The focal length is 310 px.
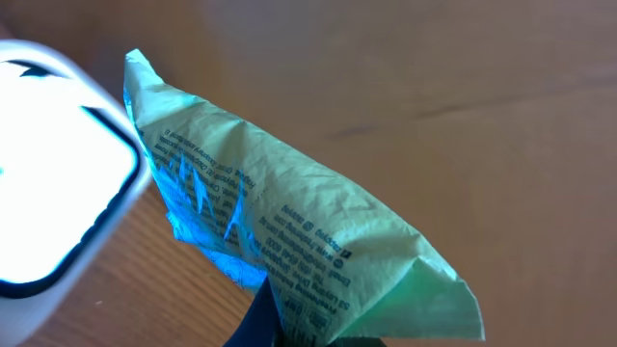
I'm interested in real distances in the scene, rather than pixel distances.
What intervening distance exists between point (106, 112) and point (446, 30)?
18.5 cm

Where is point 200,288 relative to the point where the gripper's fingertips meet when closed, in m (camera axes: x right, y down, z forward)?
(-0.105, 0.082, 0.216)

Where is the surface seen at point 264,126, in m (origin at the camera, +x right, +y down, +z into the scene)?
(-0.030, -0.034, 0.232)

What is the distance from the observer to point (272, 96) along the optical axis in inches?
8.47

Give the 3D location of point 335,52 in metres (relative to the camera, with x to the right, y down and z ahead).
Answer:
(0.018, -0.072, 0.189)

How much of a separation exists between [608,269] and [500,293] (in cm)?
8.7

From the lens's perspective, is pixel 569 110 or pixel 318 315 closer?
pixel 318 315

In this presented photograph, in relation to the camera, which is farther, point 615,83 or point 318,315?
point 615,83

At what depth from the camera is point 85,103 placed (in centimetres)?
14.8

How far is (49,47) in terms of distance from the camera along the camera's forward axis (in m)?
0.216

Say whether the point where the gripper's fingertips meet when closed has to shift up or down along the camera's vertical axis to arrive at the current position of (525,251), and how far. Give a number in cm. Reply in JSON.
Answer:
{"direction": "down", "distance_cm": 3.4}

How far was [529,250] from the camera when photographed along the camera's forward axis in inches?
10.50

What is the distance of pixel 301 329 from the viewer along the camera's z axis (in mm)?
66

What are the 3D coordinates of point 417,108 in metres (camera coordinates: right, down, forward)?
(0.073, -0.041, 0.203)

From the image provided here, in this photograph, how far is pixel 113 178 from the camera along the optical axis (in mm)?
161

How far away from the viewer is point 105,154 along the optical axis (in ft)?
0.517

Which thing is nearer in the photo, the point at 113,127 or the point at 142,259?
the point at 113,127

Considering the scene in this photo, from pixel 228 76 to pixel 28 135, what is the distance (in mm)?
114

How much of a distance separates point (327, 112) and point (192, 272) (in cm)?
20.8

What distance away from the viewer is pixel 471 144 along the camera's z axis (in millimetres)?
212

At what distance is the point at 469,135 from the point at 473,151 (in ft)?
0.047

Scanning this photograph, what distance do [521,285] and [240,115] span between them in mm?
305

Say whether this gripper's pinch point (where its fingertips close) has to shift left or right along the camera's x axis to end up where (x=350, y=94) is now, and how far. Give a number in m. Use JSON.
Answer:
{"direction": "right", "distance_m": 0.030}

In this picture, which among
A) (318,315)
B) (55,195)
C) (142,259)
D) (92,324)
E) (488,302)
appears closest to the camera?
(318,315)

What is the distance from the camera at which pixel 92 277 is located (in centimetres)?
22.0

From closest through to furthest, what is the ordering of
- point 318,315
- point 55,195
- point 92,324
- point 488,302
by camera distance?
point 318,315, point 55,195, point 92,324, point 488,302

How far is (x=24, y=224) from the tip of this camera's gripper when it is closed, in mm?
127
